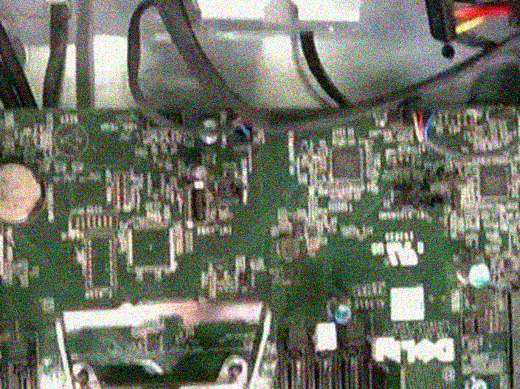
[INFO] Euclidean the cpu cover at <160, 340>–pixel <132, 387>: 2.1cm
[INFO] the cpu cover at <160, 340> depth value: 22.2cm
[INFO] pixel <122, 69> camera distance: 23.4cm
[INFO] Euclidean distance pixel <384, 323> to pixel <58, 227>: 12.7cm
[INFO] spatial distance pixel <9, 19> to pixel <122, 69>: 4.8cm
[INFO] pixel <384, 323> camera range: 24.0cm
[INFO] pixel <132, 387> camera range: 20.7cm
